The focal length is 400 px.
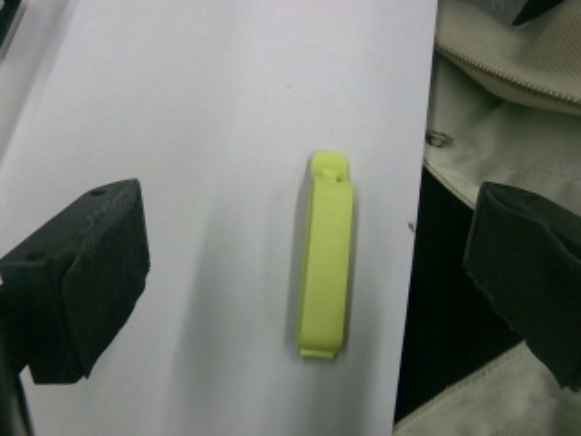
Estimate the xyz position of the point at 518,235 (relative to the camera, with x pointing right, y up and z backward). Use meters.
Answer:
(0.047, -0.004, -0.082)

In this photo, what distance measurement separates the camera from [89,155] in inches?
5.09

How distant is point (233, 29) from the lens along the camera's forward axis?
149mm

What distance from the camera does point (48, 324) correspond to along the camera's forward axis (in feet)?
0.206

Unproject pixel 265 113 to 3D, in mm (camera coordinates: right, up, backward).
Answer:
(-9, 38, -143)

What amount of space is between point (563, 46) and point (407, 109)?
11.5 centimetres

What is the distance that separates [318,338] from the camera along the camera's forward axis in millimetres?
120

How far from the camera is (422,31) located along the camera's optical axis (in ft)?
0.531

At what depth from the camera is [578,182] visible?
173mm

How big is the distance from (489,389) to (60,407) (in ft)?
0.472

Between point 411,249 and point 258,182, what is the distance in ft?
0.190

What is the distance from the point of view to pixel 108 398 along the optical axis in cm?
11.3

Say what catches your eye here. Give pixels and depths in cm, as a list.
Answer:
- small yellow-green clip (325, 260): 12.5 cm

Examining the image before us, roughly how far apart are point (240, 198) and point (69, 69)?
7.6 cm

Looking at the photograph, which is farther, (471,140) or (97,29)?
(471,140)

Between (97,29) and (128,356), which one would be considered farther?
(97,29)

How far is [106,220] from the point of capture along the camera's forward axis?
0.253 feet
